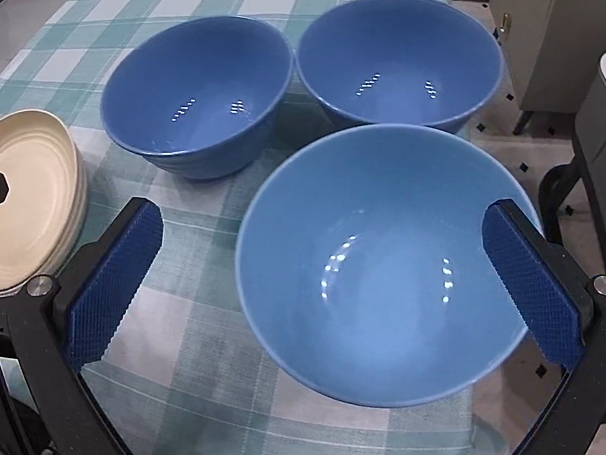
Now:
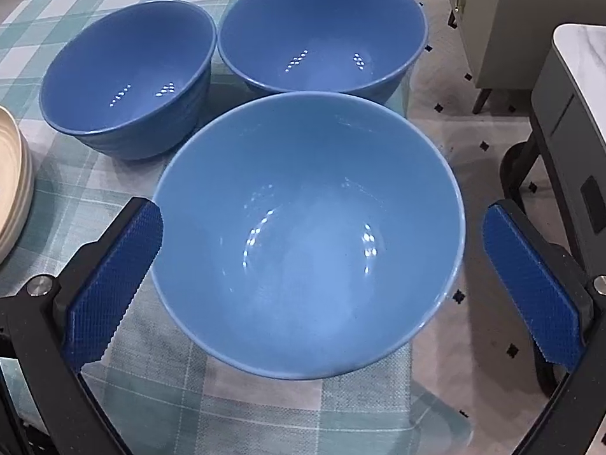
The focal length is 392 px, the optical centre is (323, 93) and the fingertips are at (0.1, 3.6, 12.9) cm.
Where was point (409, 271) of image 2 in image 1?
[485, 307]
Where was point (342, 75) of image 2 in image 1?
[412, 101]
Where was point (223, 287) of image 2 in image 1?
[302, 312]
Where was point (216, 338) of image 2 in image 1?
[298, 363]
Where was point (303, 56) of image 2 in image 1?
[375, 80]
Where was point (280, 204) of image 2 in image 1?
[361, 231]
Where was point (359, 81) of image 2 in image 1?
[433, 110]
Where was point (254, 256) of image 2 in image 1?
[330, 281]
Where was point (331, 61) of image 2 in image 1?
[402, 86]
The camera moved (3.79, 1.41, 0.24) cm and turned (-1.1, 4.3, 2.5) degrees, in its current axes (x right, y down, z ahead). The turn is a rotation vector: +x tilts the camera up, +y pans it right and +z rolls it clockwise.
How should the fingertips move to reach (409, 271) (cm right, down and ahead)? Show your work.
In image 1: (485, 307)
Lens distortion: too large to triangulate
Depth by eye ≈ 19.5 cm
Right of the camera ≈ 4.7 cm
Down from the camera ≈ 9.7 cm
Offset = (right, down, depth) − fingertips = (4.7, 9.7, 19.5) − (0.1, 3.6, 12.9) = (4.6, 6.1, 6.6) cm
Would closing now pinch that exact spot? no
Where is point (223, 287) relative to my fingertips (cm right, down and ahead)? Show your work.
In image 1: (302, 312)
Lens distortion: too large to triangulate
Depth by eye ≈ 20.6 cm
Right of the camera ≈ -5.9 cm
Down from the camera ≈ 11.5 cm
Offset = (right, down, depth) − fingertips = (-5.9, 11.5, 20.6) − (0.1, 3.6, 12.9) = (-6.0, 7.9, 7.7) cm
Would closing now pinch that exact spot? no
